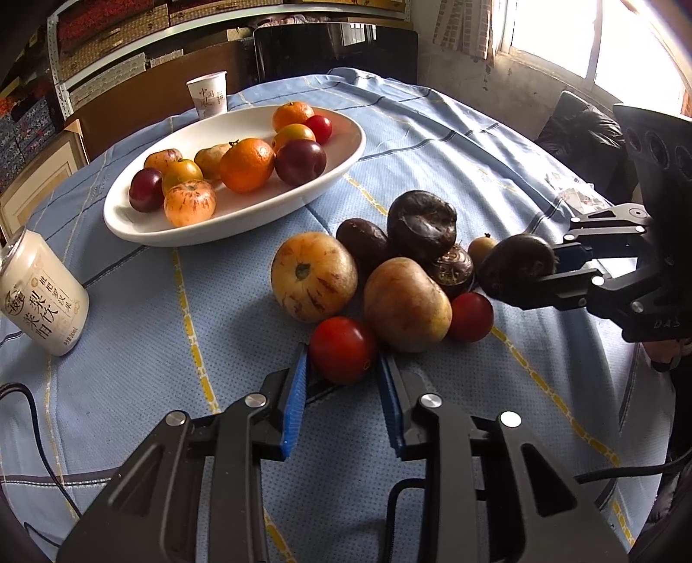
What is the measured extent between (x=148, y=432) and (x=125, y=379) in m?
0.04

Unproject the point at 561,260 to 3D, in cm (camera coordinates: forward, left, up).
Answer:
(12.2, -13.4, 1.5)

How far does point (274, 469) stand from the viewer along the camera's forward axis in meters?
0.10

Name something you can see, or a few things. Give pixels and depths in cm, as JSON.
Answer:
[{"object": "red tomato", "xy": [342, 349], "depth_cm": 10.8}]

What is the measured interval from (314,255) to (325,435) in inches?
3.35

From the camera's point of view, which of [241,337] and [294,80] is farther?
[294,80]

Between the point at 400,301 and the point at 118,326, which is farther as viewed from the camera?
the point at 118,326

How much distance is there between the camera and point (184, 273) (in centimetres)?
16.2

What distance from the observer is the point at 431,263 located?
138 mm

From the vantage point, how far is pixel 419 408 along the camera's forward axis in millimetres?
74

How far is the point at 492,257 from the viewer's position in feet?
0.42

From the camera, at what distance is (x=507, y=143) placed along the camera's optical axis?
1.006ft

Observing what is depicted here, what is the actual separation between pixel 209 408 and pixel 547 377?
189 millimetres

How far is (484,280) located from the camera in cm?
13.5

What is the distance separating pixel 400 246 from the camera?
0.13 metres

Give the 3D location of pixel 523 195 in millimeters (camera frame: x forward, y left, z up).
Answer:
(228, -195, 97)
